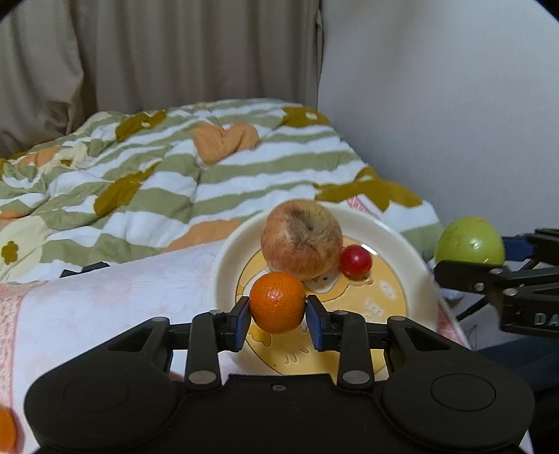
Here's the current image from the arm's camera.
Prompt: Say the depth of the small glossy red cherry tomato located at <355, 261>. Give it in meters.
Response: 0.236 m

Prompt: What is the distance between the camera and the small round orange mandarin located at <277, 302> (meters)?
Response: 0.134 m

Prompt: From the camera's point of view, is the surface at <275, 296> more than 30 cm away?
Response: No

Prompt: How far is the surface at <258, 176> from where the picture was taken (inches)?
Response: 26.4 in

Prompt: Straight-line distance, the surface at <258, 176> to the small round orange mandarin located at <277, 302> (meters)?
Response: 0.579 m

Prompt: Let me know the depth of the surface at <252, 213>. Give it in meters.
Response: 0.513 m

